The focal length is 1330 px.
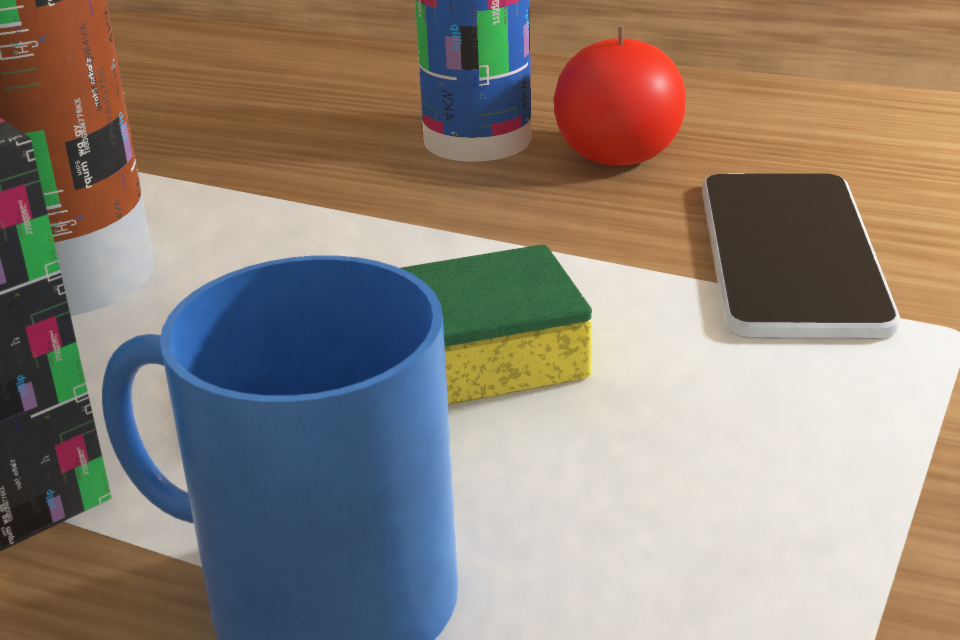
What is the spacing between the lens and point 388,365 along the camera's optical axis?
458 mm

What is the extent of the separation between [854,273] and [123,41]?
591 millimetres

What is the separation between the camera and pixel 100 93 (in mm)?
607

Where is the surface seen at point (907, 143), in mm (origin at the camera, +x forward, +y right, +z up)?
(777, 249, 103)

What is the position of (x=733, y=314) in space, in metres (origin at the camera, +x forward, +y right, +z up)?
(0.603, 0.115, 0.002)

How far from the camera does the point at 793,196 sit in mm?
704

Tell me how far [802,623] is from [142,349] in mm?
237

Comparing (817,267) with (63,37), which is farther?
(817,267)

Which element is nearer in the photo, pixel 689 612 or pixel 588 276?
pixel 689 612

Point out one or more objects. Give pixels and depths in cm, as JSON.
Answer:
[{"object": "phone", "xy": [795, 258], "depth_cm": 64.6}]

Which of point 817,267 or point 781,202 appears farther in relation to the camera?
point 781,202

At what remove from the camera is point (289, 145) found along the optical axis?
31.73 inches

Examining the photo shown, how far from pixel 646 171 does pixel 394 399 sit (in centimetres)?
40.3

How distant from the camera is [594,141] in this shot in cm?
73.4

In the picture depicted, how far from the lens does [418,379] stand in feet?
1.29

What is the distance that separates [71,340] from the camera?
0.48 meters

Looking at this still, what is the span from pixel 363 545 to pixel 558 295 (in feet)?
0.64

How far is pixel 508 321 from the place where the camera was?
1.810ft
